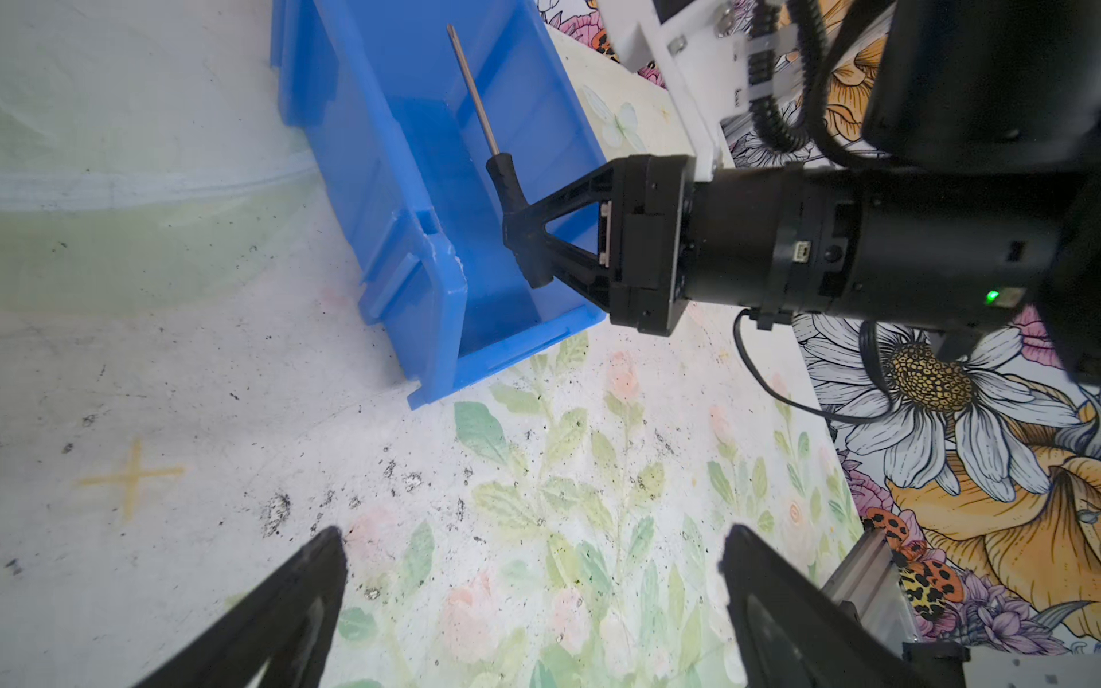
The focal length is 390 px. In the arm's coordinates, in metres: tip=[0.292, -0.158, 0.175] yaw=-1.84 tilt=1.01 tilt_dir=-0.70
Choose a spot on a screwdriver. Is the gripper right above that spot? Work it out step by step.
Screwdriver: at (504, 181)
Going straight down, the gripper lands at: (373, 533)
Offset right in the picture: about 0.021 m
Offset up in the picture: about 0.170 m
Picture right, in the arm's axes = (cos(yaw), sin(yaw)) = (cos(-1.84), sin(-1.84)) = (-0.266, -0.964)
Picture up, in the arm's axes = (-sin(yaw), cos(yaw)) = (0.964, -0.266)
Move = offset right * picture right + offset up * picture up = 0.021 * (-0.266, -0.964) + 0.170 * (0.964, -0.266) = (0.158, -0.065) m
Goal = tip + move = (0.292, -0.158) + (0.158, -0.065) = (0.450, -0.223) m
Distance to move = sqrt(0.158^2 + (-0.065)^2) = 0.171 m
Lined up (within 0.02 m)? 0.171 >= 0.02, so no
